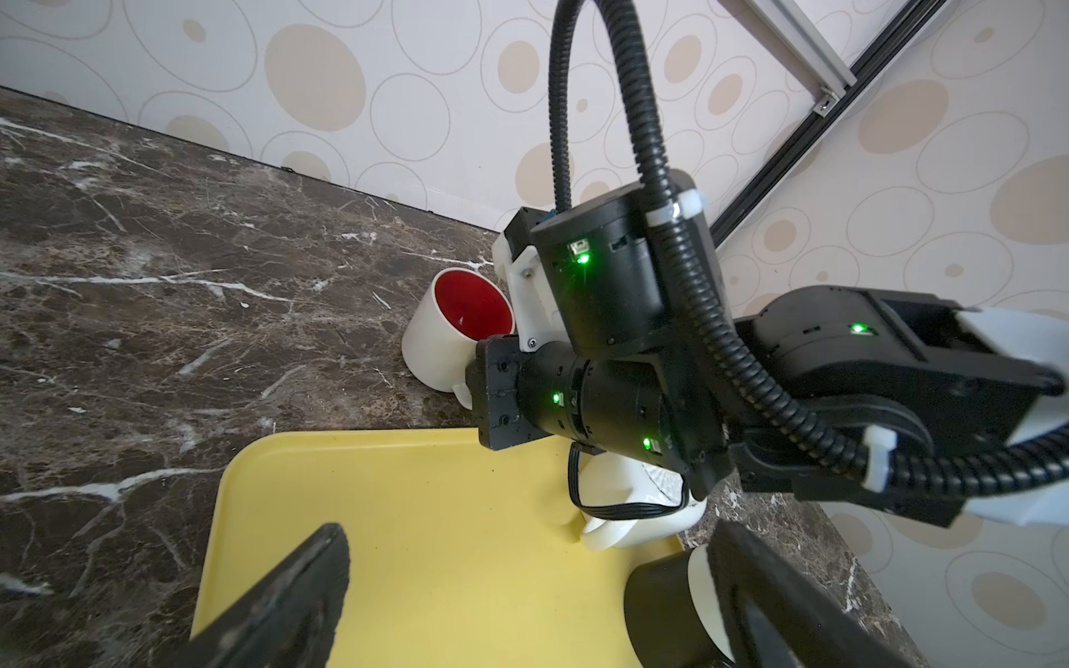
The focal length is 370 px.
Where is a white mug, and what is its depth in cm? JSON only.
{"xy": [462, 312], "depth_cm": 38.9}
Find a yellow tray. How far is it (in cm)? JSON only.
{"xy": [480, 585], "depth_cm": 27.4}
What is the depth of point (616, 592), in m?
0.323
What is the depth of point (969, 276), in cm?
52.1
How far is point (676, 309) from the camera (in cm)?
15.0
